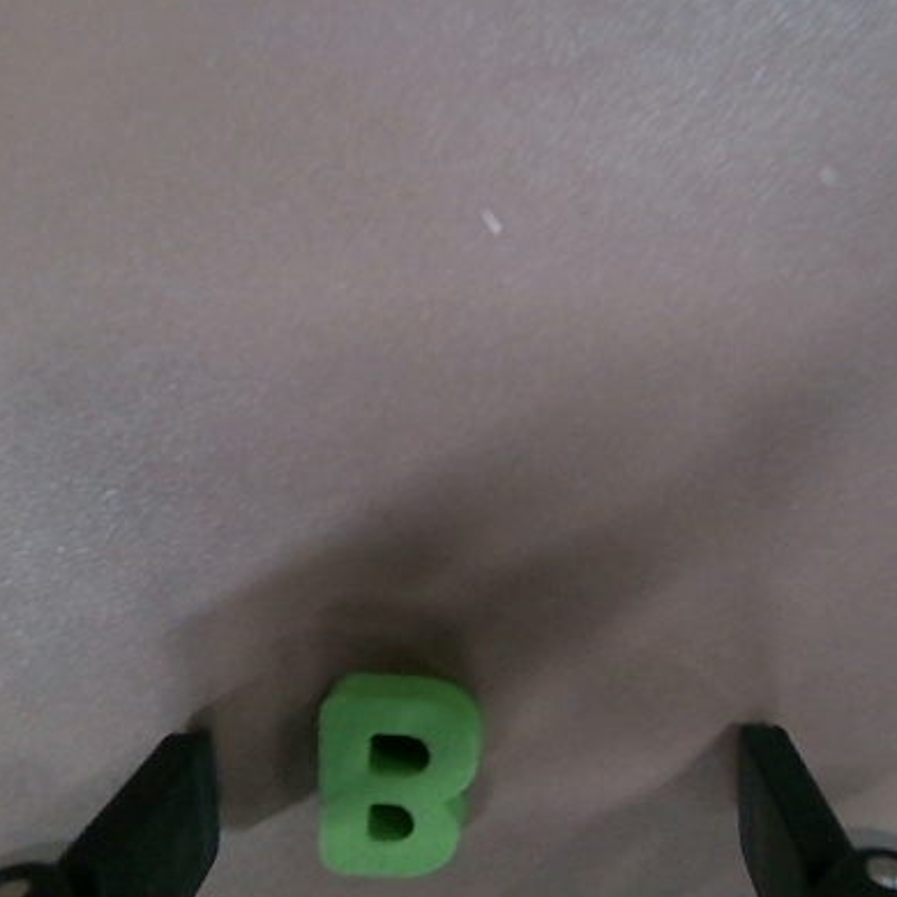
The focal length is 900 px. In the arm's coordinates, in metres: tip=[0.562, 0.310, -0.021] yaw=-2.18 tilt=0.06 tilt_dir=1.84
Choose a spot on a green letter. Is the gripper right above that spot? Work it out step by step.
Green letter: pixel (400, 734)
Going straight down, the gripper lands at: (476, 745)
Offset right in the picture ≈ -0.011 m
Offset up in the picture ≈ 0.011 m
Picture right, in the arm's axes = (cos(yaw), sin(yaw)) = (cos(-2.18), sin(-2.18)) = (-0.572, -0.820)
Picture up, in the arm's axes = (-sin(yaw), cos(yaw)) = (0.820, -0.572)
Move = offset right · picture right + offset up · picture up = -0.011 · (-0.572, -0.820) + 0.011 · (0.820, -0.572) = (0.015, 0.003) m
Target = tip + move = (0.562, 0.310) + (0.015, 0.003) = (0.577, 0.313) m
Distance to move = √(0.015² + 0.003²) = 0.015 m
Lined up (within 0.02 m)? 0.015 < 0.02, so yes
